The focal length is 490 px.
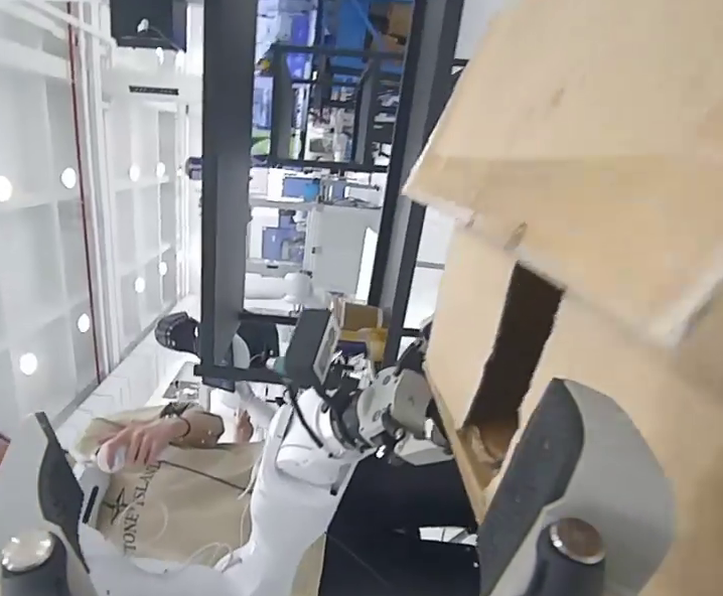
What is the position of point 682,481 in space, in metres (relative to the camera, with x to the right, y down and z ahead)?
(0.085, 0.049, 0.130)

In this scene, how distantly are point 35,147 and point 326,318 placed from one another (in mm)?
5127

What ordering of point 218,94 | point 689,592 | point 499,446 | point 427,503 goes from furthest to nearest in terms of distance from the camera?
point 427,503
point 218,94
point 499,446
point 689,592

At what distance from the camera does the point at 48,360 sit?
449.2 cm

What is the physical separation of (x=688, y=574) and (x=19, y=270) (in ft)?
16.922

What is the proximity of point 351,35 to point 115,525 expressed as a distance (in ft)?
10.985

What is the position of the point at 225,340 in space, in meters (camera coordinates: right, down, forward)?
(-0.263, 0.091, 0.894)

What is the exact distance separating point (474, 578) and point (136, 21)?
3907mm

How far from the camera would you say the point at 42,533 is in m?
0.071

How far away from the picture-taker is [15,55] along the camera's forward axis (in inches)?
157.40

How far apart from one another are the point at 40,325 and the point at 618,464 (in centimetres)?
527.7

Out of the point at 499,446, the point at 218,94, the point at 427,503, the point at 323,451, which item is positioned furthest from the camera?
the point at 427,503

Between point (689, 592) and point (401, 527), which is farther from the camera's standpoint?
point (401, 527)

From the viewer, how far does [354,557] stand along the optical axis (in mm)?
839

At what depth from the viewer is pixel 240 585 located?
572 mm

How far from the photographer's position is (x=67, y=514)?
0.083 meters

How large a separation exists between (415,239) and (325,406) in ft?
1.335

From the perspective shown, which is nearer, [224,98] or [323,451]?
[323,451]

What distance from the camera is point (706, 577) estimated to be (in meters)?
0.116

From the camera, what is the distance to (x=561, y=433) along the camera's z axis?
0.297 feet

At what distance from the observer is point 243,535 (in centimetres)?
78.8

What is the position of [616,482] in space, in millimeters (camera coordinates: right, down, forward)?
(42, 31, 80)

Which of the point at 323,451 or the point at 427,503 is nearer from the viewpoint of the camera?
the point at 323,451
